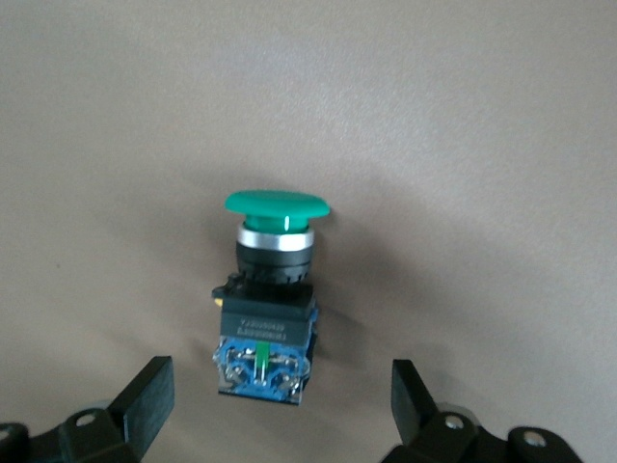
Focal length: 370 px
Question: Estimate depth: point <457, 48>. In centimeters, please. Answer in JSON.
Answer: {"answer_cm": 14.5}

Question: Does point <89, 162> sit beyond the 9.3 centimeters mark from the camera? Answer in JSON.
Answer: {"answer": true}

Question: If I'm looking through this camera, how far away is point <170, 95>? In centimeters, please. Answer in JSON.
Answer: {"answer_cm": 15.9}

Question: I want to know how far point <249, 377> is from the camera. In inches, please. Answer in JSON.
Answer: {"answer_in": 5.5}

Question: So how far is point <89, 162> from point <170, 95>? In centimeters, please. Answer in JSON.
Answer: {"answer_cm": 4.8}

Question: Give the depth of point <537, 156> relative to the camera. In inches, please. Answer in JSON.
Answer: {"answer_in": 5.8}

